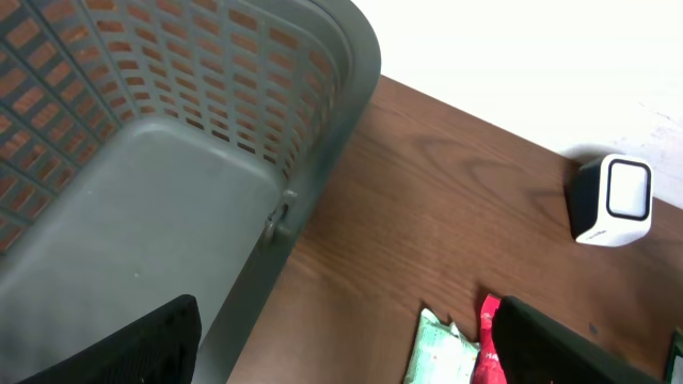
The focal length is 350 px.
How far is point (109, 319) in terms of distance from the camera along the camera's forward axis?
1.233ft

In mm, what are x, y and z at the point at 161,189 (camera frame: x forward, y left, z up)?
(440, 232, 4)

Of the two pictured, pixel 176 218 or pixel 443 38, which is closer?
pixel 176 218

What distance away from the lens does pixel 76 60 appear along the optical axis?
33.9 cm

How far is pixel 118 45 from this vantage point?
351 mm

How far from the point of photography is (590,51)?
1.409ft

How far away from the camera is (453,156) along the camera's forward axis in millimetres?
548

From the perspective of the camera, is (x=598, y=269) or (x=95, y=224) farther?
(x=598, y=269)

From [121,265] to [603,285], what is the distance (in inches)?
25.91

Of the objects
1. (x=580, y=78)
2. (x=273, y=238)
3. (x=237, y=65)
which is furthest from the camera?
(x=580, y=78)

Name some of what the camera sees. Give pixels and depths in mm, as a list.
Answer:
- grey basket [159, 160]: 454 mm

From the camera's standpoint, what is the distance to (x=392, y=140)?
53.8cm

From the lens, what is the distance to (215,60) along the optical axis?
0.328 meters

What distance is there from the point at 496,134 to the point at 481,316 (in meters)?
0.304

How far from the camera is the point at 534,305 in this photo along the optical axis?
1.571 ft

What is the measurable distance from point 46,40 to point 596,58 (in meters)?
0.599

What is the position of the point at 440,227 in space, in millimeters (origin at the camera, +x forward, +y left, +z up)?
(496, -139, -50)

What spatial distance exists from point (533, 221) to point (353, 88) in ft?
1.439
